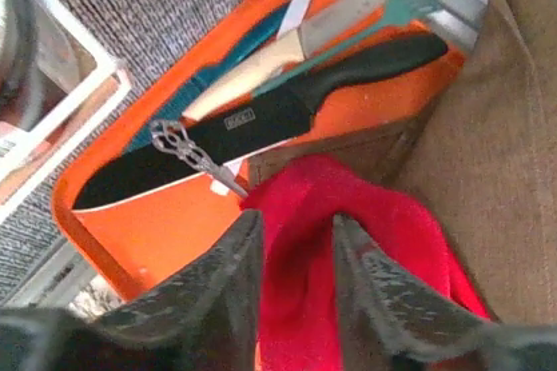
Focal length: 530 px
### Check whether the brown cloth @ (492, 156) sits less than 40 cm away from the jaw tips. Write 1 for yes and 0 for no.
1

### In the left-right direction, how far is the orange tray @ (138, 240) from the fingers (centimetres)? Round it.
My estimate is 12 cm to the left.

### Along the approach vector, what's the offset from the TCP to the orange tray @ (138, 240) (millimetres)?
Approximately 119 mm.

